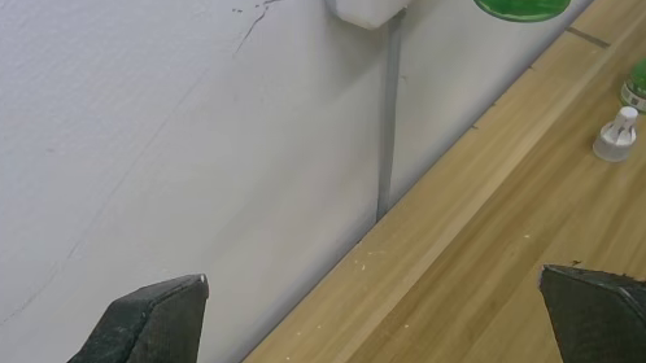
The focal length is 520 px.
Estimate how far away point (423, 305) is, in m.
0.340
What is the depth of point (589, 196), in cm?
37.6
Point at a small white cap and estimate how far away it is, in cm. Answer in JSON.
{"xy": [616, 138], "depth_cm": 39.0}
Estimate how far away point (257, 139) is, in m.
0.248
